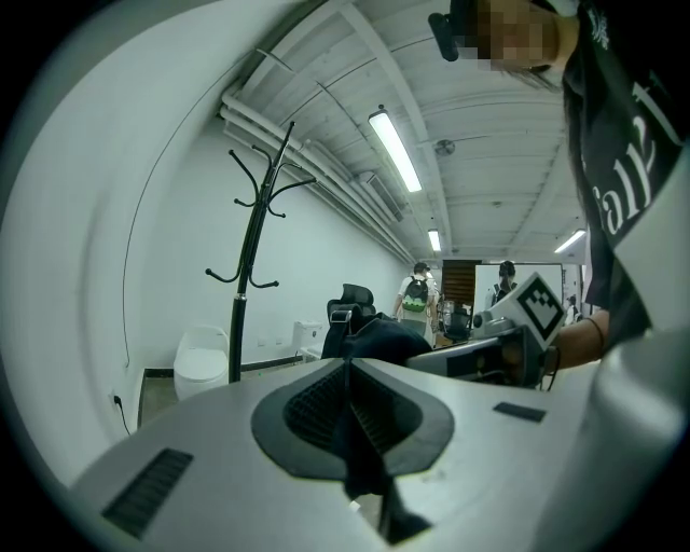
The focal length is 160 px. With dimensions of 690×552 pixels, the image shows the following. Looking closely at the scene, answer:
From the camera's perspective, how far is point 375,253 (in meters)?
3.90

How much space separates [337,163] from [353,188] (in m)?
0.44

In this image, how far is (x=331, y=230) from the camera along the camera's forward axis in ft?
8.75

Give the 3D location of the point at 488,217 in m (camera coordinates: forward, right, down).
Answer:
(2.498, 2.792, -1.164)

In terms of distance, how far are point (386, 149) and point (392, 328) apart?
6.457 ft

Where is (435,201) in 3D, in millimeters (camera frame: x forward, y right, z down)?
(2573, 1586, -1358)

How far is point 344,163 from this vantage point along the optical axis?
2129 millimetres

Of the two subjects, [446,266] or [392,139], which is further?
[446,266]

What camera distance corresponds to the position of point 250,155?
4.943 feet

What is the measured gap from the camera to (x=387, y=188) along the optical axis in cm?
254.2

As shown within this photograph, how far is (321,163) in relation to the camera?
5.821 ft

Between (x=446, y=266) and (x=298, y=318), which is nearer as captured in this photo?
(x=298, y=318)

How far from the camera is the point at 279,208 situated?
189.2 cm

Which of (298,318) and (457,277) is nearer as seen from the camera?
(298,318)

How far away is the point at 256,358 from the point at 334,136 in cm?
288.6

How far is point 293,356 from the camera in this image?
2.07 meters

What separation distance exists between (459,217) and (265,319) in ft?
12.49

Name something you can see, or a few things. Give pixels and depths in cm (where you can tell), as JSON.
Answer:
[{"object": "white toilet", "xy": [199, 368]}, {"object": "coat stand", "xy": [254, 248], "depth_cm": 58.9}]
